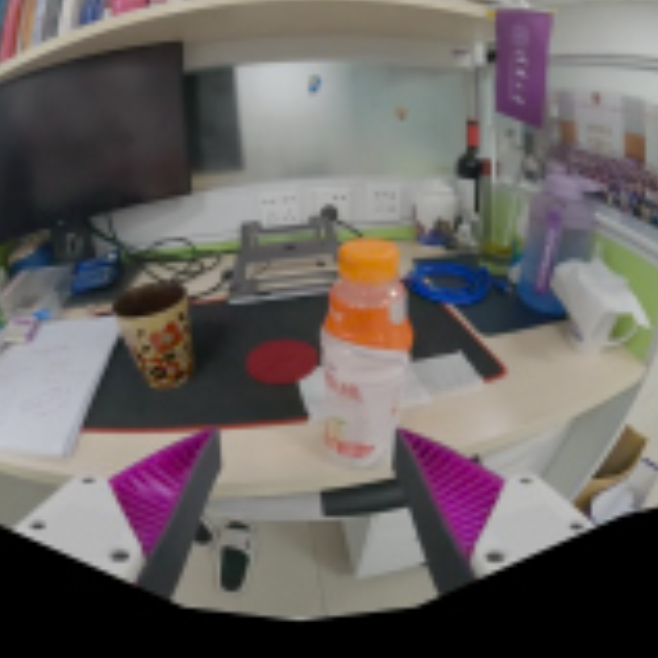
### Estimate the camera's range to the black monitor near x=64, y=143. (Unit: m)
0.456 meters

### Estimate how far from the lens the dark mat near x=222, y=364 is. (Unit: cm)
43.3 centimeters

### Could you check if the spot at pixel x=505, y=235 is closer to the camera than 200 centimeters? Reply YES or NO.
YES

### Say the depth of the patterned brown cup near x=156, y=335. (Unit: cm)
34.7 centimeters

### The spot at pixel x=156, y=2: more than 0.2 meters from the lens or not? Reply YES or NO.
YES

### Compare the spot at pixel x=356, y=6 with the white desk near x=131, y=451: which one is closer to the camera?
The white desk near x=131, y=451

